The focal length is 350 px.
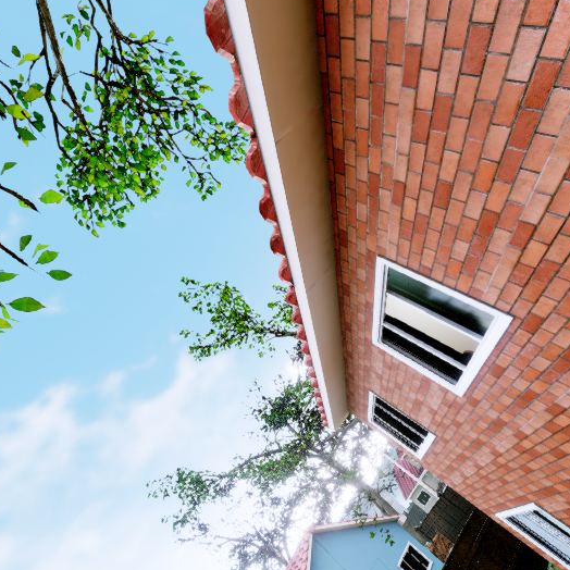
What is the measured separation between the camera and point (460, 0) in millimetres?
1926

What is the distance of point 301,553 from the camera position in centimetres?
1640

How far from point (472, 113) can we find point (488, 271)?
1.34m

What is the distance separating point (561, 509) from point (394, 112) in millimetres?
6024

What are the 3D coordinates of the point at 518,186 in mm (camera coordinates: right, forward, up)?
(1557, 2367, 652)

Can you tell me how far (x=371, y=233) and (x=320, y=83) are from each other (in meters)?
1.50

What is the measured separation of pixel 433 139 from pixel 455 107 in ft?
0.89

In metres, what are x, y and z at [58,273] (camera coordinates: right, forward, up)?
(-1.60, 2.44, 0.08)

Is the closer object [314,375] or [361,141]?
[361,141]

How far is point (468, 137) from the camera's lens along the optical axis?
93.5 inches

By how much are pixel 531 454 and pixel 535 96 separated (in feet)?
14.8

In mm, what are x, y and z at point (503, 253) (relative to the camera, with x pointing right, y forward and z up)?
(1728, 2790, 240)

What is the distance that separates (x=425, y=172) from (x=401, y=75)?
716 millimetres

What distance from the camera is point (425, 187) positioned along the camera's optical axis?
2.86 metres

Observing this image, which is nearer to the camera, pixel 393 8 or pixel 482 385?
pixel 393 8

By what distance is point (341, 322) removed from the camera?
570 cm

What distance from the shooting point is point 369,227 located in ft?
12.0

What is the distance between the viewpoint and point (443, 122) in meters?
2.42

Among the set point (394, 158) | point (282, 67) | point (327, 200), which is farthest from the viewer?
point (327, 200)

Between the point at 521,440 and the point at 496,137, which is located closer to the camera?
the point at 496,137

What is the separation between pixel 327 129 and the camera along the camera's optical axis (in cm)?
314

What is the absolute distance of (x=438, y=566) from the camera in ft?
58.9

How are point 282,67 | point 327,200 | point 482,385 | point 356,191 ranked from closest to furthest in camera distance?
point 282,67 → point 356,191 → point 327,200 → point 482,385
